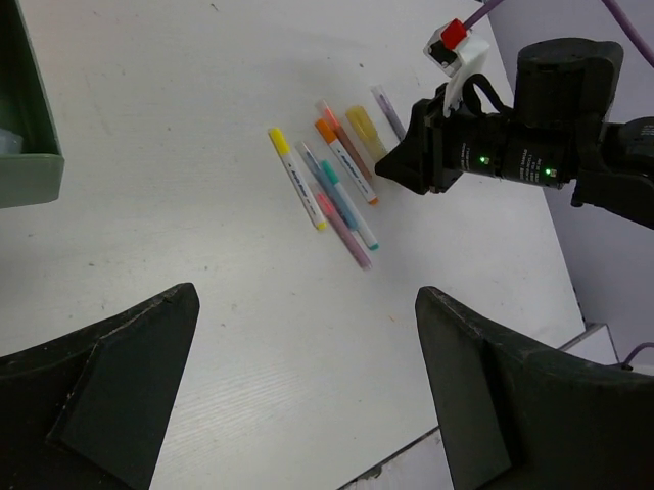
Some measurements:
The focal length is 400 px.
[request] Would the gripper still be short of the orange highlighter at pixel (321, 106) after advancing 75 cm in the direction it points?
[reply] No.
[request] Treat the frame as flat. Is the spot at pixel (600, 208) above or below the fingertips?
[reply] The spot at pixel (600, 208) appears above the fingertips in the frame.
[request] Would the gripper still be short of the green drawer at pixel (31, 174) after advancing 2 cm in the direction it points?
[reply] Yes.
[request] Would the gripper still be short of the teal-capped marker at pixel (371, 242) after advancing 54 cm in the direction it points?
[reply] No.
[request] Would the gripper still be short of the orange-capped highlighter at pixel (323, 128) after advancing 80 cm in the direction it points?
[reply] No.
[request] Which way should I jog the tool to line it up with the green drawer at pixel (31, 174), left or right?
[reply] The answer is left.
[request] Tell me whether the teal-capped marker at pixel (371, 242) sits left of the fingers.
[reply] No.
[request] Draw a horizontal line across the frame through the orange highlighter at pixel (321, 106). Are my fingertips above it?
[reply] No.
